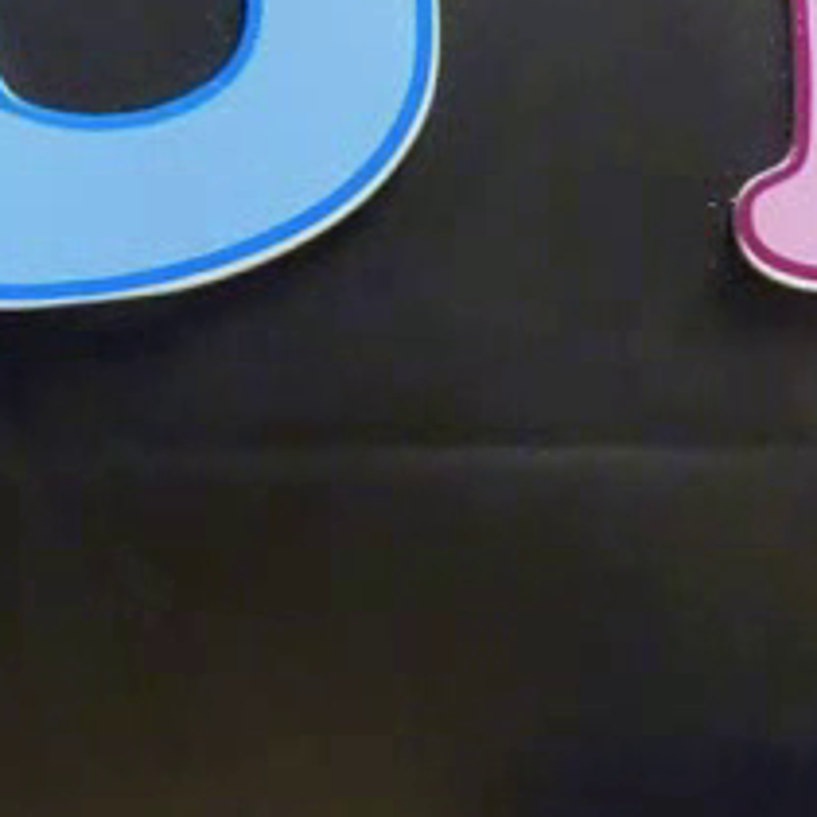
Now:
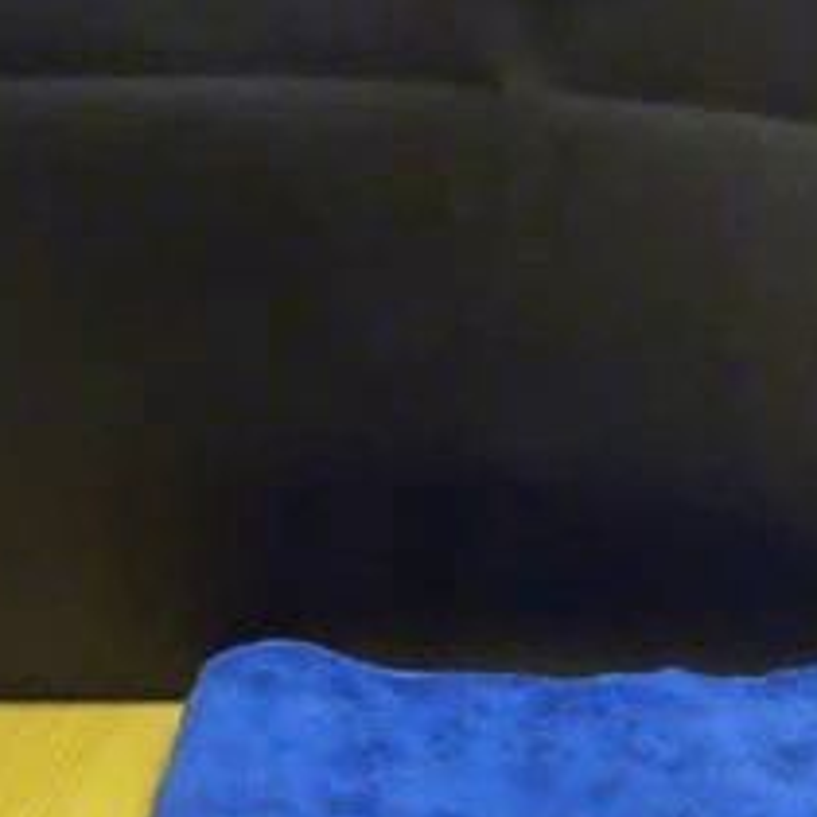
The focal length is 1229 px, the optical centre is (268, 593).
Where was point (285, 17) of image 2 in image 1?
[646, 388]
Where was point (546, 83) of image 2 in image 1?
out of view
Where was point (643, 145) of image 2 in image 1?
out of view
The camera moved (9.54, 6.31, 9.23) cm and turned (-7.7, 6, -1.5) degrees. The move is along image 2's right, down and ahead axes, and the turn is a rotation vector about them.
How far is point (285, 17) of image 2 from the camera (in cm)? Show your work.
In image 1: (646, 388)
Lens distortion: too large to triangulate
Depth ≈ 35.7 cm
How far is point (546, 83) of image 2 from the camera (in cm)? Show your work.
In image 1: out of view, so can't triangulate
Depth ≈ 36.5 cm
